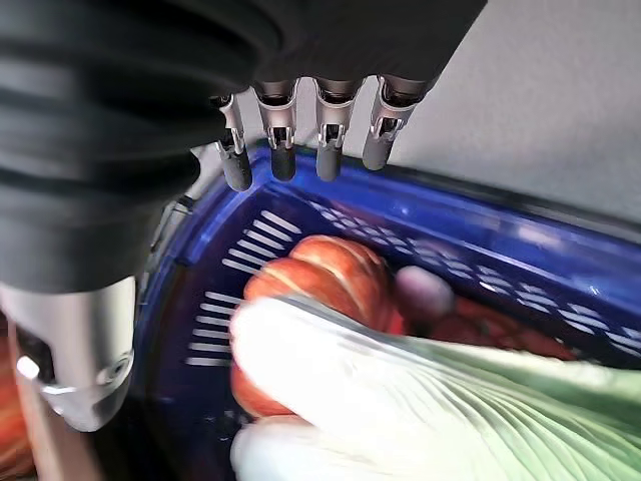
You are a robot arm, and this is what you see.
Could you tell me how far apart the spot at (28,72) and the spot at (364,279) really are? [inches] Format: JSON
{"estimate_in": 11.2}
The spot at (364,279) is how far from the camera? [inches] Format: JSON
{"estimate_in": 12.0}
Compared with the spot at (528,231), is the spot at (182,168) farther from the camera? Format: JSON
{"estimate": false}
Work out how far the spot at (28,72) is from the camera's viewpoint. [inches] Format: JSON
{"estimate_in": 1.5}
Depth estimate for the spot at (489,275), please. [inches] Format: JSON
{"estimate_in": 9.2}
